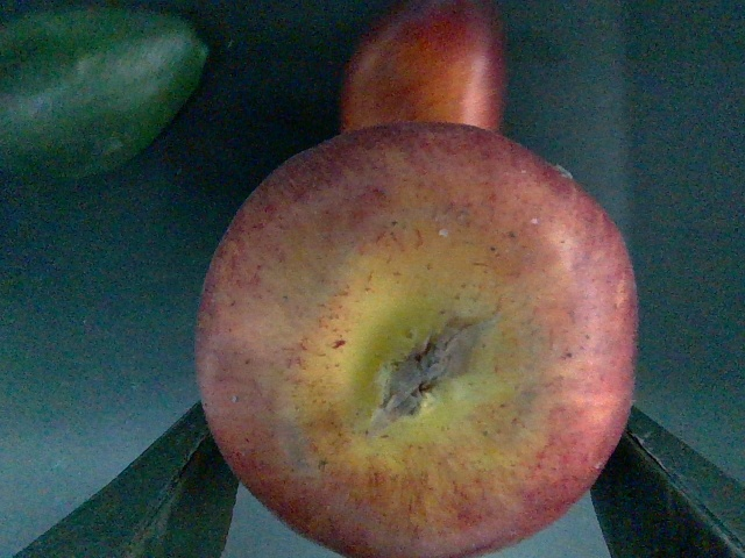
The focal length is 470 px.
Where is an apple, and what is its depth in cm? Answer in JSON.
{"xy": [417, 322], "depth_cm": 6.1}
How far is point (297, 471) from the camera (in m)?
0.061
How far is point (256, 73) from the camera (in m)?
0.219
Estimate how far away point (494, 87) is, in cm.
17.2
